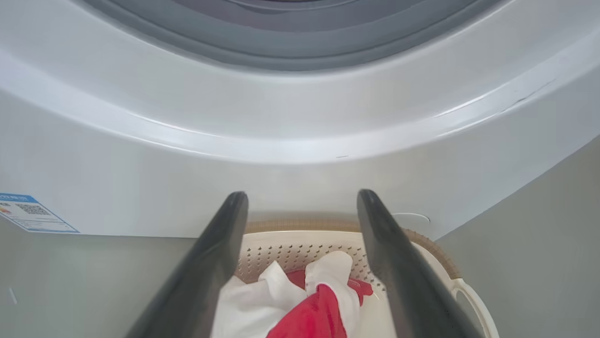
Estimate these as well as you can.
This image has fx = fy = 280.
Operator: Compare point <321, 40> with the blue label seen at <24, 211>: which one is closer to the camera?
Robot: Point <321, 40>
Operator: Of point <322, 53> and point <113, 278>, which one is farther from the camera?
Robot: Point <113, 278>
Operator: Between the blue label seen at <24, 211> and point <321, 40>, what's the distance (inches)? Write numbers in words.
Robot: Sixteen inches
Operator: Depth to point <189, 171>, please. Use inches. Write numbers in words.
Robot: Ten inches
Operator: What's the straight distance from point <113, 278> over to point <550, 79> (inches)? Write numbers in words.
Robot: Twenty-one inches
Operator: Camera distance of point <550, 79> (inches)? Write numbers in words.
Robot: Seven inches
